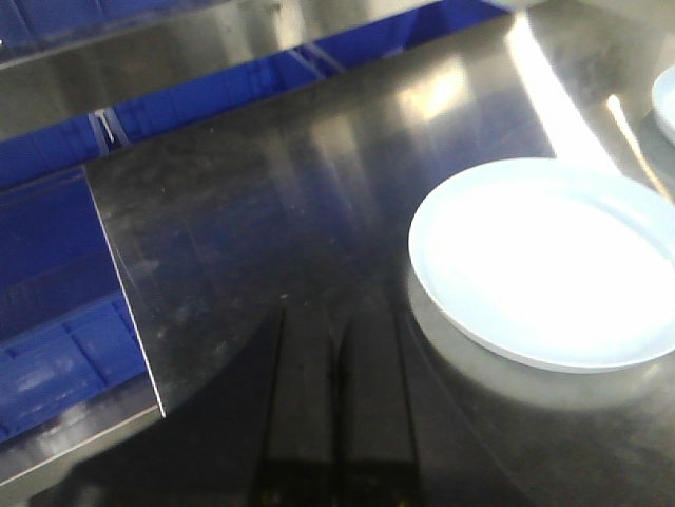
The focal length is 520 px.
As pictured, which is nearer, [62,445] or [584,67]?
[584,67]

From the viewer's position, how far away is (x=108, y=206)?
448 millimetres

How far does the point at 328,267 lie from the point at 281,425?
293 millimetres

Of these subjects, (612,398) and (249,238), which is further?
(249,238)

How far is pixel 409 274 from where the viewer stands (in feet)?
1.164

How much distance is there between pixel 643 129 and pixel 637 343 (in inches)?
9.02

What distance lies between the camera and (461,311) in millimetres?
325

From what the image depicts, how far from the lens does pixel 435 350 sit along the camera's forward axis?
0.311 meters

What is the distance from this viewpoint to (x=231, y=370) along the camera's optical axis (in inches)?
3.40

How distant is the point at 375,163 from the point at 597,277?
19.3 centimetres

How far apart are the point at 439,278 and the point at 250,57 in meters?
0.300

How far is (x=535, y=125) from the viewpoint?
0.463 metres

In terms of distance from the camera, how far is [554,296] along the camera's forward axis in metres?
0.329

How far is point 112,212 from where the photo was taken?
1.447ft

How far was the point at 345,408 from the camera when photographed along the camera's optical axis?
0.081 meters

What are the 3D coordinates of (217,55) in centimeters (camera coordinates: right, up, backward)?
(-10.1, 16.5, -49.4)

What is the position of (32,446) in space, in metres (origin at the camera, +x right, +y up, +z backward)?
(-0.435, -0.322, -0.779)

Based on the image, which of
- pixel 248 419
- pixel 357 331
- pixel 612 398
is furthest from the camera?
pixel 612 398

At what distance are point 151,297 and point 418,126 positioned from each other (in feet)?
0.909

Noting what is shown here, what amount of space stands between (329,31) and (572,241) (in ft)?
1.049

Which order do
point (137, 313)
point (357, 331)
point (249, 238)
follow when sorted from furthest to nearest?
point (249, 238)
point (137, 313)
point (357, 331)

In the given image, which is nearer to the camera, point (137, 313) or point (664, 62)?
point (137, 313)

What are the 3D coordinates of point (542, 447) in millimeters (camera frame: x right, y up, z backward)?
(110, -110, -265)
